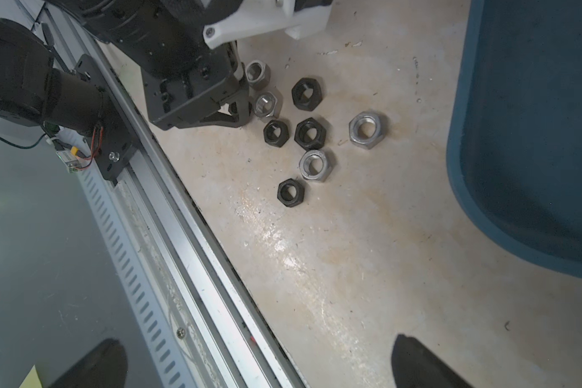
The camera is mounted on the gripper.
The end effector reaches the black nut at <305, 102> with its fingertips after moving four centimetres right, four centimetres up and eighteen centimetres forward.
